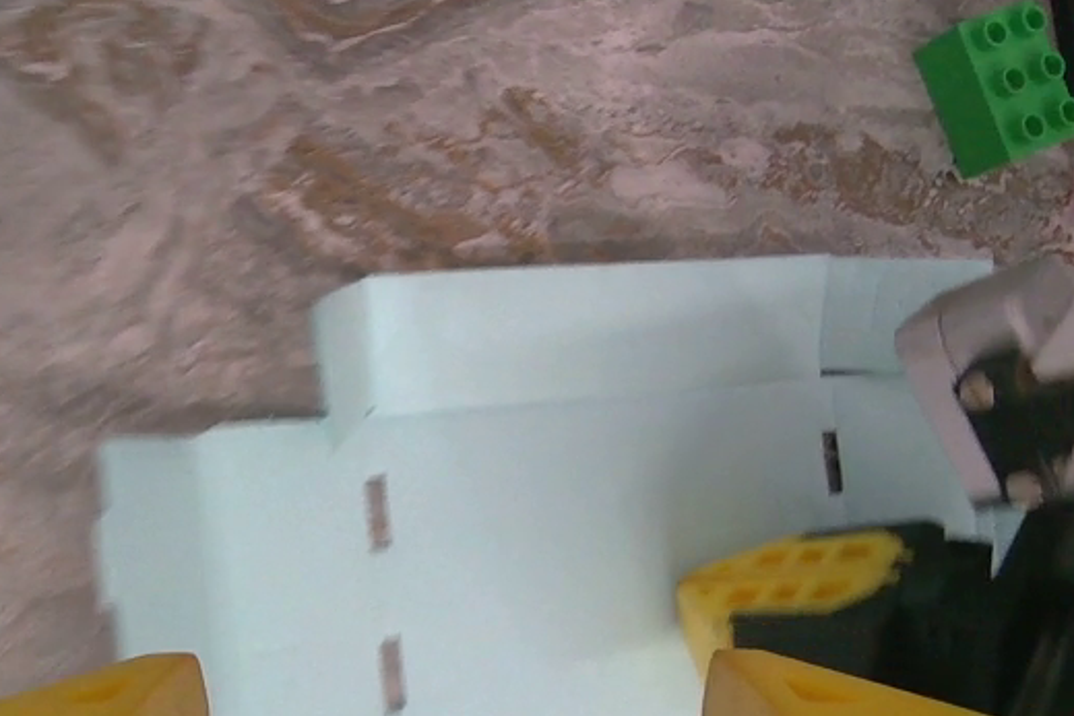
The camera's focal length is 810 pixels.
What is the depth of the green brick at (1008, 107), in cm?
26.1
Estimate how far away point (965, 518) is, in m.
0.266
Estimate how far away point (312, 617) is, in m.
0.223
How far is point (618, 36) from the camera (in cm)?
25.4
